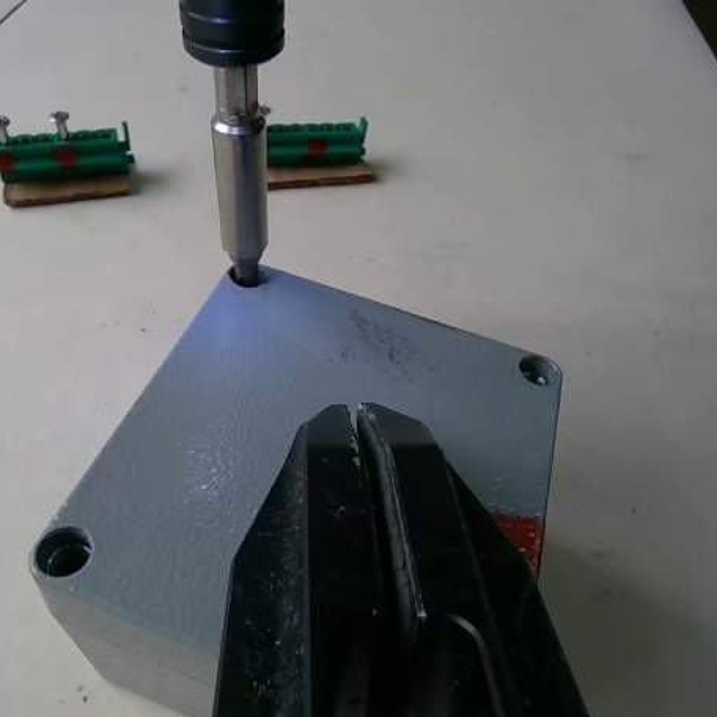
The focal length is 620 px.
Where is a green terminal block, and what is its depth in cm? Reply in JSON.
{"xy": [297, 145], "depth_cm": 23.7}
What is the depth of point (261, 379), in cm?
11.6
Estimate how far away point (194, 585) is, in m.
0.090
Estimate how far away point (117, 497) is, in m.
0.099
